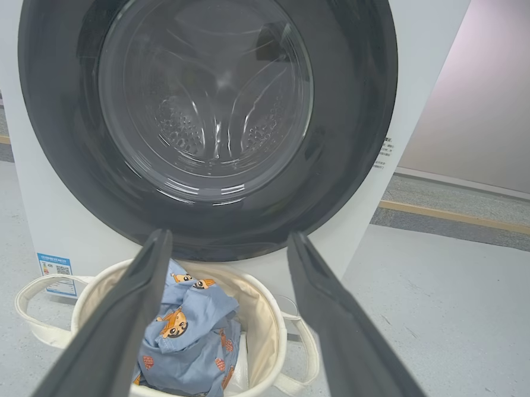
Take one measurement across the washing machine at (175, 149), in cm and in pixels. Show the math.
Actual size: about 61.2 cm
Endpoints: (13, 149), (403, 149)
Size in the image = 403 - 13 = 390 px
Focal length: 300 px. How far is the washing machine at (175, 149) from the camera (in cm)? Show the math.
Depth = focal length * actual size / size in the image = 300 * 61.2 / 390 = 47.1 cm
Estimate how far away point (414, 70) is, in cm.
37.9
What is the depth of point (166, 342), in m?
0.406
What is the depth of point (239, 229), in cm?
48.3
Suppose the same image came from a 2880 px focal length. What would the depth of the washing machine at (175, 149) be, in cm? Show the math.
Depth = focal length * actual size / size in the image = 2880 * 61.2 / 390 = 451.9 cm
